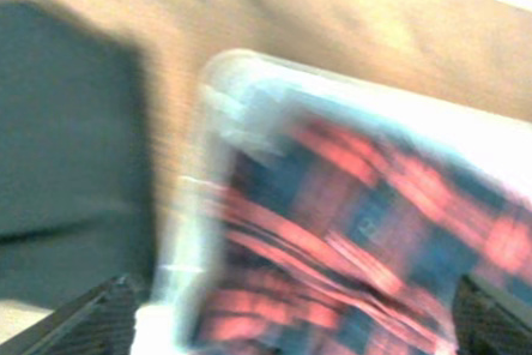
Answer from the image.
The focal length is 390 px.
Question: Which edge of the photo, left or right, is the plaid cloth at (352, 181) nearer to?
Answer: right

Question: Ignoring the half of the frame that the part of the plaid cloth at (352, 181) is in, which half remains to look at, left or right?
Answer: left

